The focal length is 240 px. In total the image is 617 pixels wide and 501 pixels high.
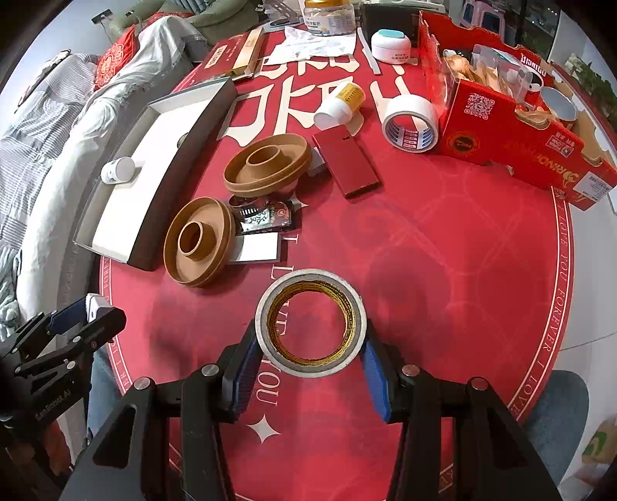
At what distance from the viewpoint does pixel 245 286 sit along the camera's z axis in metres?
0.19

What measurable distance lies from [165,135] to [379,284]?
374 millimetres

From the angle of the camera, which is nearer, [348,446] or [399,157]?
[348,446]

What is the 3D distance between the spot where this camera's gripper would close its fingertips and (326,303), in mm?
48

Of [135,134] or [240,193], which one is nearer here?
[240,193]

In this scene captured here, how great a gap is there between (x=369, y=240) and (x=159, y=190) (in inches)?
8.39

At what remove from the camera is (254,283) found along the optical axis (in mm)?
190

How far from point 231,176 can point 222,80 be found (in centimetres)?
20.0

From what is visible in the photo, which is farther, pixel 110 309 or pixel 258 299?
pixel 258 299

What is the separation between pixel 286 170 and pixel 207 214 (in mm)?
88

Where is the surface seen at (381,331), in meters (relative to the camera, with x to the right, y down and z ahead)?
(0.051, 0.049, 0.163)

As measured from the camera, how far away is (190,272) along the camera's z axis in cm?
19.4

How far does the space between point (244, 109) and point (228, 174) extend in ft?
0.46

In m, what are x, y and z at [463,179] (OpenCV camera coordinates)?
(0.145, -0.081, 0.182)

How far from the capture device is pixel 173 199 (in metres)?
0.23

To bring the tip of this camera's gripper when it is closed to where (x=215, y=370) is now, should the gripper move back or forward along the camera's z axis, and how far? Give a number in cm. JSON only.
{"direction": "back", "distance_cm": 5.6}

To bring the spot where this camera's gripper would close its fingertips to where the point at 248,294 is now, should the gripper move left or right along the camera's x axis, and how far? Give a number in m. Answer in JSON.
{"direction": "left", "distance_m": 0.052}

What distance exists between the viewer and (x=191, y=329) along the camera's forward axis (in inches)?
7.44

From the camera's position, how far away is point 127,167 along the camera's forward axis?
253mm

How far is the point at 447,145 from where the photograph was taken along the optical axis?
0.582ft

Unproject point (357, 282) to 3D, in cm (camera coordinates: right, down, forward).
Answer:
(3.5, 1.4, 17.6)

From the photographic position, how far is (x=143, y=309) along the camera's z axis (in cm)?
20.5

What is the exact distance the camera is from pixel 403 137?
0.652 feet

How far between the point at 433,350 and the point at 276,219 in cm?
16.0

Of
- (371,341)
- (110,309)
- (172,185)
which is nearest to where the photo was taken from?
(371,341)

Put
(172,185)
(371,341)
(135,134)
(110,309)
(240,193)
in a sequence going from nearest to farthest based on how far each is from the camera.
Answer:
1. (371,341)
2. (110,309)
3. (240,193)
4. (172,185)
5. (135,134)

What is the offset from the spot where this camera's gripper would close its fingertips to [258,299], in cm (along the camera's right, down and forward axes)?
(-4.3, -0.8, 5.6)
